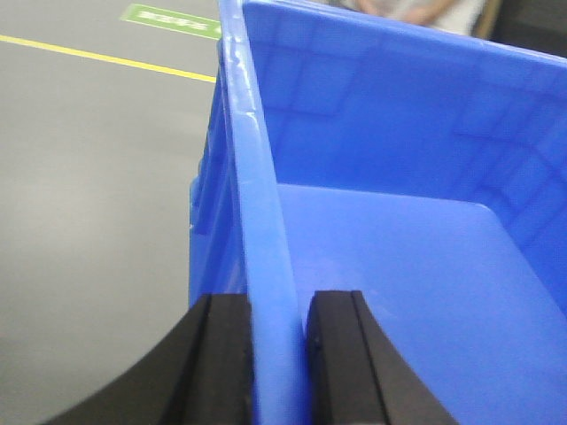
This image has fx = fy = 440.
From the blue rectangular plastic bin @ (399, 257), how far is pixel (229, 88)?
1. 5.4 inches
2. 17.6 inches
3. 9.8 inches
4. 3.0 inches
3
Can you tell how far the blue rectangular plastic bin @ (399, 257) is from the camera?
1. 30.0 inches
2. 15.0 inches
2
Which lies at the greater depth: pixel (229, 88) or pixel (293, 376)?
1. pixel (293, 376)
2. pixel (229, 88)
2
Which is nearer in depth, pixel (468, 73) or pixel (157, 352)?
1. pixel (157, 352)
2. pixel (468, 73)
1
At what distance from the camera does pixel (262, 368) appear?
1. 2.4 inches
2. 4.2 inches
2
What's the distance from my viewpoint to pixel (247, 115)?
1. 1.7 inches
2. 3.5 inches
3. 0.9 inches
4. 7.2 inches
4
